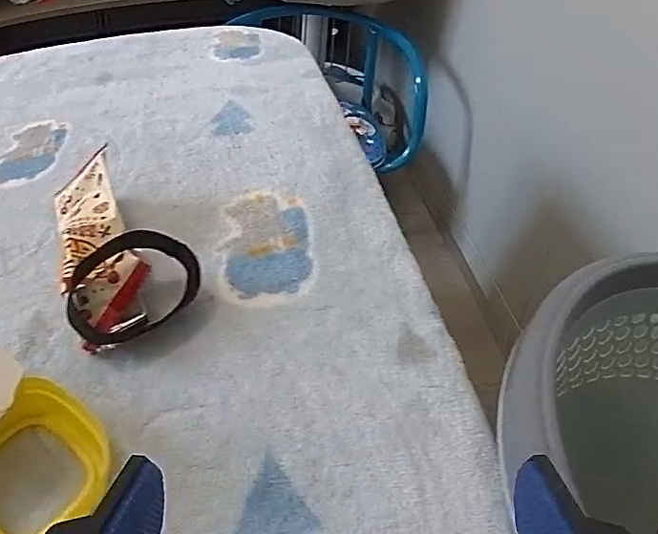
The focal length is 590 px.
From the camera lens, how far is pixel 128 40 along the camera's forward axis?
1.783 feet

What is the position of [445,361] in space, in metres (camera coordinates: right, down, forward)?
(0.052, 0.042, 0.258)

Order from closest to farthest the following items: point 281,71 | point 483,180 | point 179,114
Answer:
point 179,114, point 281,71, point 483,180

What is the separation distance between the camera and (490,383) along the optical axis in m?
0.830

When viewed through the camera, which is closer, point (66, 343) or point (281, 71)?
point (66, 343)

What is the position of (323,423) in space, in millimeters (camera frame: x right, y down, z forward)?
(-2, 63, 231)

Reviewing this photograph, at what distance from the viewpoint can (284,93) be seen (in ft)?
1.480

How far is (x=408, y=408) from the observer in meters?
0.239

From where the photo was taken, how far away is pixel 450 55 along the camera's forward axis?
0.964 meters

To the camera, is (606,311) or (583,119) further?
(583,119)

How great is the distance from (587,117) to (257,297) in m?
0.509

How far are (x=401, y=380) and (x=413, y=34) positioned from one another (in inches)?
39.61

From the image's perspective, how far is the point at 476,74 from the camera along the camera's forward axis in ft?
2.895

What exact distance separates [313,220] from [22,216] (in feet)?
0.585

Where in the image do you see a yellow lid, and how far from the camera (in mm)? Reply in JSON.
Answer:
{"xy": [21, 477], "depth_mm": 201}

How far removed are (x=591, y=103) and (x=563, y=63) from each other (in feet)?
0.247

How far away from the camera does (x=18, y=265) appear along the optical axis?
29.2 centimetres

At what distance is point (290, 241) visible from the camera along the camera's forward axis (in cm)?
31.6

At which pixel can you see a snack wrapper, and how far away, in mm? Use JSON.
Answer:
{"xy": [88, 214], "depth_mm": 291}

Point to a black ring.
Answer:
[136,292]
